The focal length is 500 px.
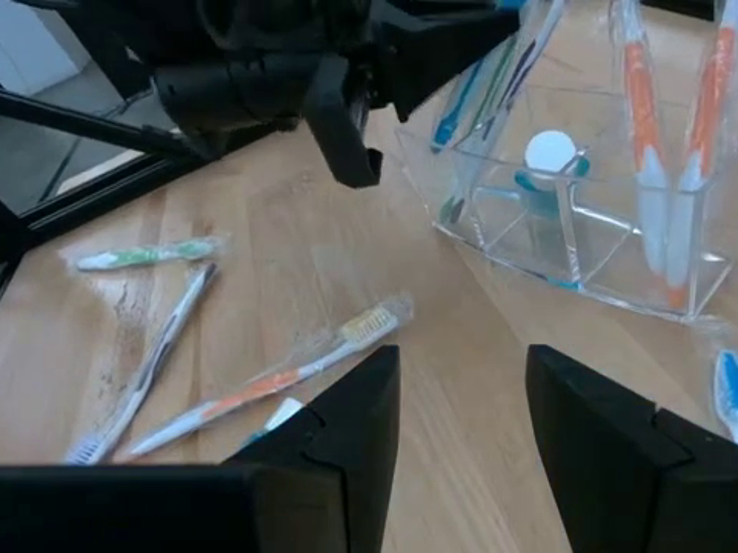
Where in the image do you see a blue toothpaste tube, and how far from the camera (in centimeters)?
(549, 185), 22.4 centimeters

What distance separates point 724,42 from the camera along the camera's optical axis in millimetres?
185

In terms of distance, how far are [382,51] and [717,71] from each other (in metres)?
0.15

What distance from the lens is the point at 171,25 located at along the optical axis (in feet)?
0.83

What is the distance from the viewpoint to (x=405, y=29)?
24.4 cm

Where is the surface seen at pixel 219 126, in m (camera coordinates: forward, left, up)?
(0.301, 0.087, 0.088)

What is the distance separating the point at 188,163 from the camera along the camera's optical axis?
0.58 meters

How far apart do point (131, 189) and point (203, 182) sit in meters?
0.10

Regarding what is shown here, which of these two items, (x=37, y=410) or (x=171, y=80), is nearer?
(x=171, y=80)

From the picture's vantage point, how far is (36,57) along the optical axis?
381.4 cm

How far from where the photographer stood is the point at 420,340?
279mm

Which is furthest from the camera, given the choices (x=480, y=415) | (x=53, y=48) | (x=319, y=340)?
(x=53, y=48)

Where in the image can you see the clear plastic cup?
(597,217)

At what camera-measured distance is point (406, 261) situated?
331mm

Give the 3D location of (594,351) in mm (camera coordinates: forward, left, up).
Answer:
(231, -109, -36)

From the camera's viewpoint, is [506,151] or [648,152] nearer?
[648,152]

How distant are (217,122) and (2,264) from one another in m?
0.43

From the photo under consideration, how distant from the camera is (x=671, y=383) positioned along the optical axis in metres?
0.20

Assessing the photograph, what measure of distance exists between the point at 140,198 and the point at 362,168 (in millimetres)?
429
